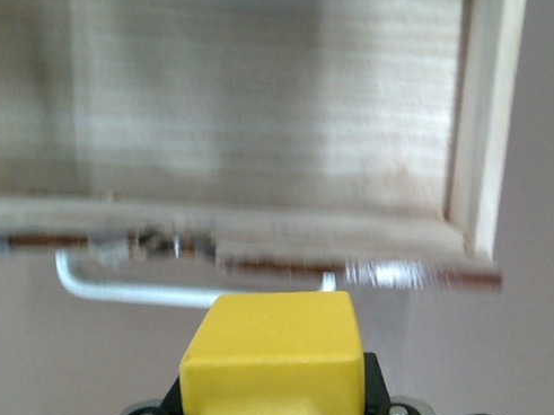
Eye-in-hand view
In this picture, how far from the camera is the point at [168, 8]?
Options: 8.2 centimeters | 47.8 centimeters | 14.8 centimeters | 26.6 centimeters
26.6 centimeters
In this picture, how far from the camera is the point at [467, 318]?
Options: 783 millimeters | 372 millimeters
372 millimeters
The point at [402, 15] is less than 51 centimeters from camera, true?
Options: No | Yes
Yes
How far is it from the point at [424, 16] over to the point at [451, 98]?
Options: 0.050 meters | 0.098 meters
0.050 meters
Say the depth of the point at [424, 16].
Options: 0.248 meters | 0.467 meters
0.248 meters
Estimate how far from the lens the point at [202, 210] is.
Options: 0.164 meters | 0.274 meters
0.274 meters
